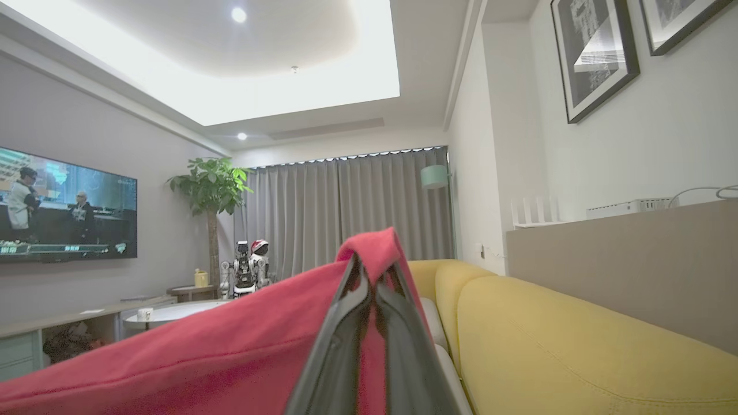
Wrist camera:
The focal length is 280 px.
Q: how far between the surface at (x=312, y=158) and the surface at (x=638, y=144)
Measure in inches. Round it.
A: Around 133 inches.
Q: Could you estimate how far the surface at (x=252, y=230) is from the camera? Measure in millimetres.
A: Approximately 3865 millimetres.
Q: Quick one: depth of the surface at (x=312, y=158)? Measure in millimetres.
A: Depth: 3751 millimetres.
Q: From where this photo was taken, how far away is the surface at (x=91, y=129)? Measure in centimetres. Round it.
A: The surface at (x=91, y=129) sits about 225 centimetres away.
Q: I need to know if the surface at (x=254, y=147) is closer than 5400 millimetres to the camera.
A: Yes
